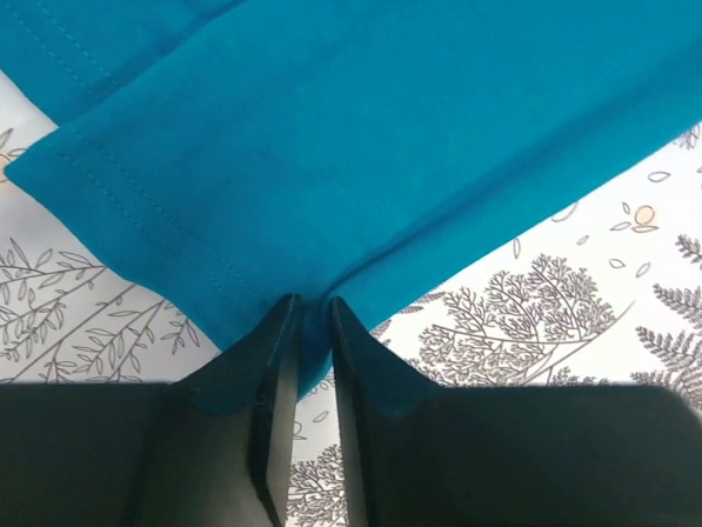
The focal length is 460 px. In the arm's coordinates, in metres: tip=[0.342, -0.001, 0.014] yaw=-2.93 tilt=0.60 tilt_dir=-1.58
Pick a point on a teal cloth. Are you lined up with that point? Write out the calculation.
Teal cloth: pixel (316, 129)
Where the gripper would land, going straight down: (312, 304)
Error right in the picture: about 0.001 m
Error up in the picture: about 0.054 m
Picture right, in the arm's axes = (cos(yaw), sin(yaw)) = (cos(-2.93), sin(-2.93)) = (-0.978, -0.210)
Picture up, in the arm's axes = (-sin(yaw), cos(yaw)) = (0.210, -0.978)
Move = error right * picture right + error up * picture up = 0.001 * (-0.978, -0.210) + 0.054 * (0.210, -0.978) = (0.010, -0.053) m
Target = tip + move = (0.342, -0.001) + (0.010, -0.053) = (0.352, -0.054) m
Distance to move = sqrt(0.010^2 + (-0.053)^2) = 0.054 m
Lined up (within 0.02 m)? 0.054 >= 0.02, so no
